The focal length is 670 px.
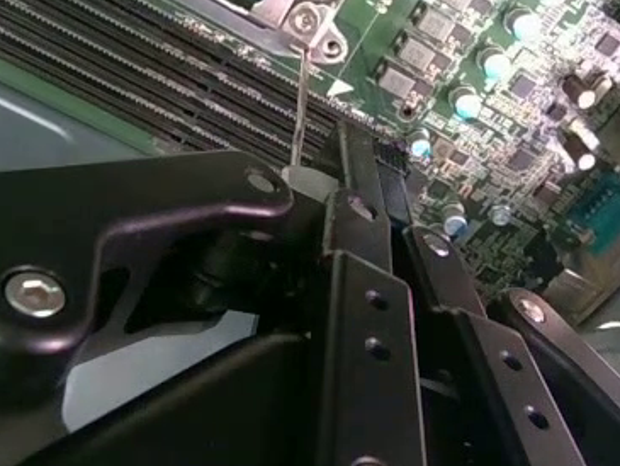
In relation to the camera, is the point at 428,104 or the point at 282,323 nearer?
the point at 282,323

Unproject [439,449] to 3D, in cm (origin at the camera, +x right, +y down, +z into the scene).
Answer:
(1.6, 2.6, 8.3)

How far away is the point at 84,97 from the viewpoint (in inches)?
8.43

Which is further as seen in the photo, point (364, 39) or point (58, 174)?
point (364, 39)

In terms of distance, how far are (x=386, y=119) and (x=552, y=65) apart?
5.5 centimetres

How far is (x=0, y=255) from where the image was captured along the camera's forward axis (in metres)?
0.073

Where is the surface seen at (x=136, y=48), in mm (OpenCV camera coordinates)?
(-54, -57, 205)

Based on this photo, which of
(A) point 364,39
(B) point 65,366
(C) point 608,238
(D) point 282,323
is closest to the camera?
(B) point 65,366

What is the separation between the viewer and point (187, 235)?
0.323 feet

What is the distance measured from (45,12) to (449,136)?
13.3cm

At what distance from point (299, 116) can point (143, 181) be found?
123 mm

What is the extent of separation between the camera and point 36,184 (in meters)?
0.085

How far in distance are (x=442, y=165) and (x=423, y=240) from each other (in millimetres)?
108

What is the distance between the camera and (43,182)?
8.6 cm

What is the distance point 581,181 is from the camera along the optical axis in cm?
23.0

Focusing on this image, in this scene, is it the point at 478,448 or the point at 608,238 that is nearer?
the point at 478,448

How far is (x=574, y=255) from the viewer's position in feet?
0.771

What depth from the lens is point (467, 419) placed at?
3.49 inches

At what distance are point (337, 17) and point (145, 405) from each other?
15.6 centimetres

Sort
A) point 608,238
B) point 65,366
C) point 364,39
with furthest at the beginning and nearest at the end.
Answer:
point 608,238, point 364,39, point 65,366

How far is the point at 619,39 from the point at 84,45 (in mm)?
165

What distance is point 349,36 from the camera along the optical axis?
0.671 ft

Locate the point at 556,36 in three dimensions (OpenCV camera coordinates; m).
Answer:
(0.076, -0.060, 0.203)
